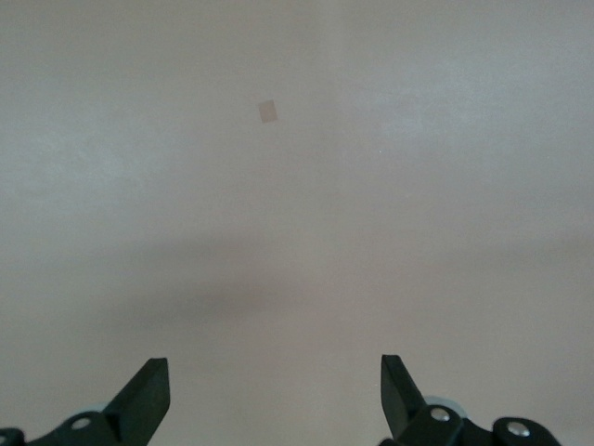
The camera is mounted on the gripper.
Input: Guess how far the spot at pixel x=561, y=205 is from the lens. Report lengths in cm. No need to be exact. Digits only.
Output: 54
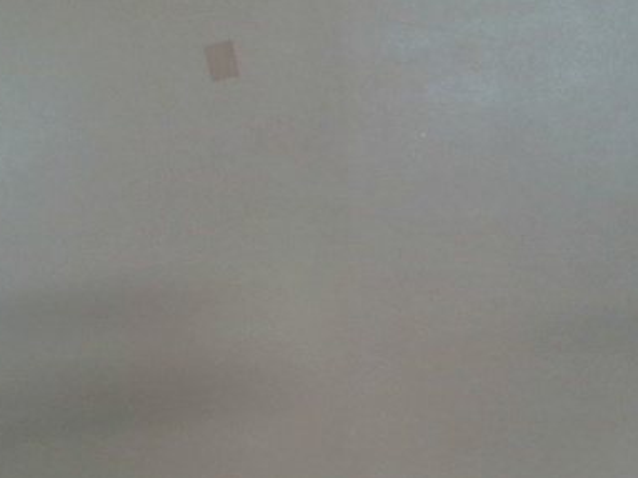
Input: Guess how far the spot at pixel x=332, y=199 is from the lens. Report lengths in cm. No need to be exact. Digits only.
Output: 55
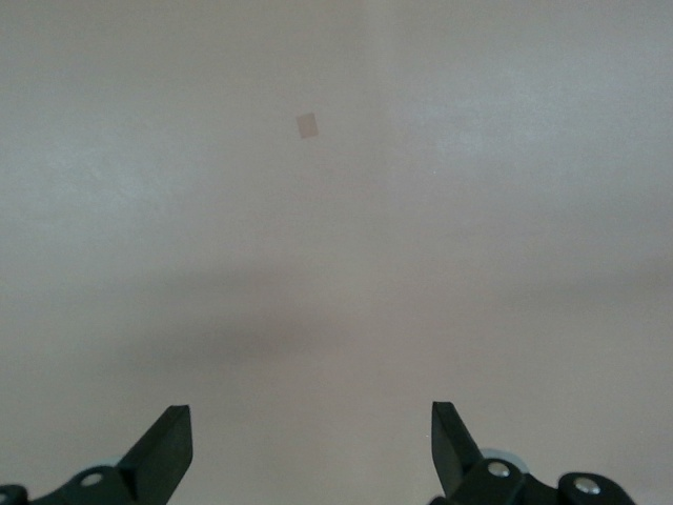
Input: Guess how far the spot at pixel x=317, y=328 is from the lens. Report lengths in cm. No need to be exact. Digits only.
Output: 57
